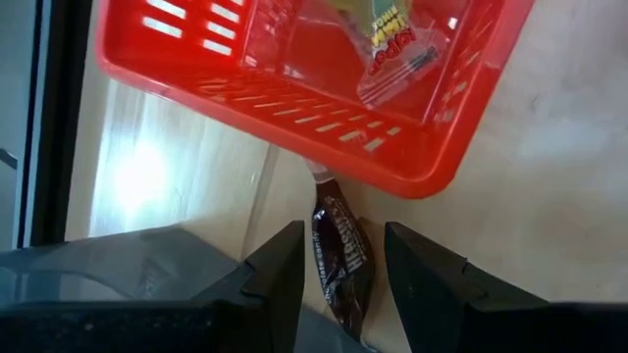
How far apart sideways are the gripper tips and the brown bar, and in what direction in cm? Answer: 0.1 cm left.
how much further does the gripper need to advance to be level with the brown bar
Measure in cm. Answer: 0.6 cm.
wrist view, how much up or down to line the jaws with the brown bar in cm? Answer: 1.7 cm down.
